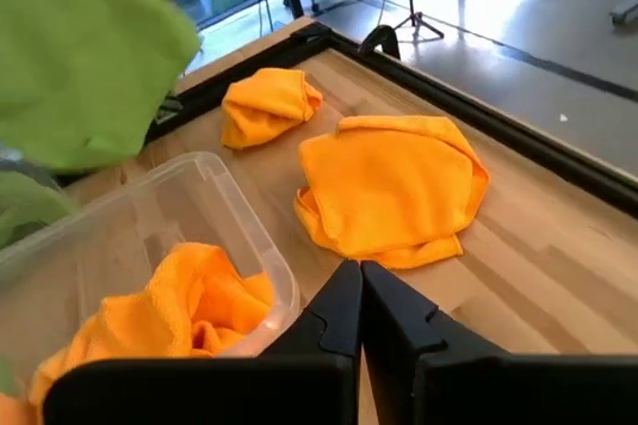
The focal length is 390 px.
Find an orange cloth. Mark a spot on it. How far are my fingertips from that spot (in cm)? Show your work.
Where the fingertips would meet: pixel (364, 275), depth ≈ 10.9 cm
Orange cloth: pixel (397, 178), depth ≈ 38.8 cm
Ahead = object depth - fingertip depth = 38.8 - 10.9 = 27.9 cm
Right of the fingertips ≈ 6.0 cm
Down from the fingertips ≈ -5.0 cm
Straight-line distance = √(ahead² + right² + down²) = √(27.9² + 6.0² + (-5.0)²) = 29.0 cm
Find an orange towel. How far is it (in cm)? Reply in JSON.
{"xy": [198, 307], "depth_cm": 30.4}
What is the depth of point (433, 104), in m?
0.512
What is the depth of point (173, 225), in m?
0.331
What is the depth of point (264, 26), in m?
3.120
